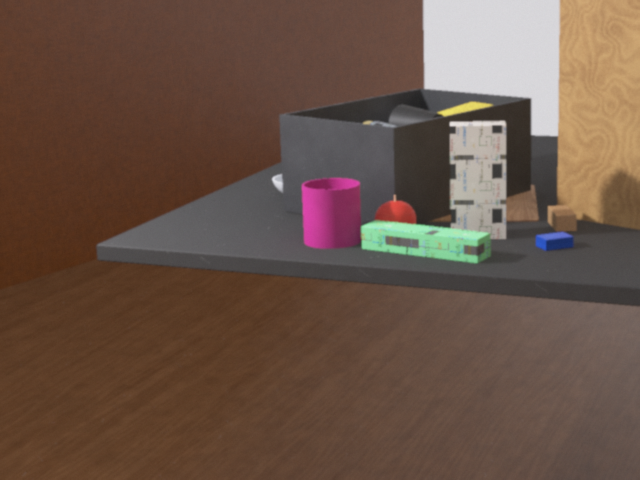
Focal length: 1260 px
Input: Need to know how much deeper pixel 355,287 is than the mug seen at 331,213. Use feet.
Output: Looks like 10.0 ft.
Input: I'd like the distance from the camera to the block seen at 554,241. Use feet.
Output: That's 6.2 ft.
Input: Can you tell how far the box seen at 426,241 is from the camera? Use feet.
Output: It's roughly 6.2 ft from the lens.
